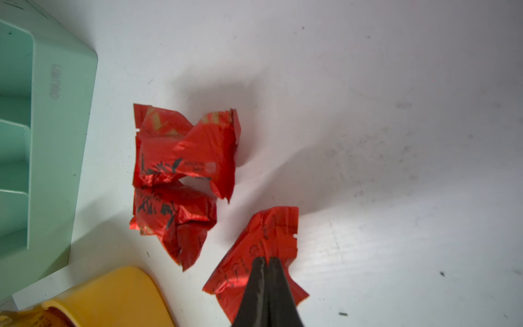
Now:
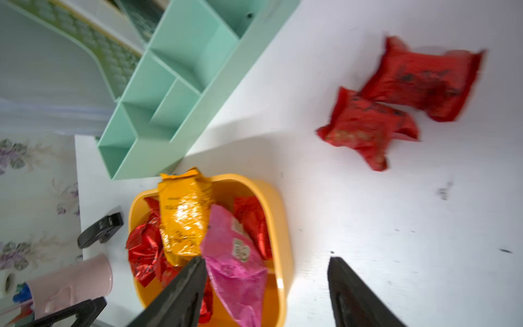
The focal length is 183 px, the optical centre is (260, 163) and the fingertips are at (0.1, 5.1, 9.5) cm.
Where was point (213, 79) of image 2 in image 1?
[29, 176]
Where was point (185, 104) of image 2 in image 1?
[20, 206]
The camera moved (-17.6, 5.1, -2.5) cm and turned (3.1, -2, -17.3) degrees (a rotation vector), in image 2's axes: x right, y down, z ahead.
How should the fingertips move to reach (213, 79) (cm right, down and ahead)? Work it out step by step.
Same point in image 1: (29, 176)
Lens distortion: small
Without the rotation = (29, 176) rotated by (-3.1, 2, 17.3) degrees = (51, 120)
Shift in x = 51 - 213 = -162 px
Pixels from centre = 51 - 260 = -209 px
Depth = (focal length * move right - pixels from centre * move ahead) / shift = (183 * (-17.6) - (-209) * (-2.5)) / (-162) = (-3220.8 - 522.5) / (-162) = -3743.3 / (-162) = 23.1 cm
Right of the camera ~ -6.0 cm
Down from the camera ~ -9.8 cm
Offset = (right, down, depth) - fingertips = (-6.0, -9.8, 23.1) - (0.1, 5.1, 9.5) = (-6.1, -14.9, 13.6) cm
Is that point where the fingertips would close? no
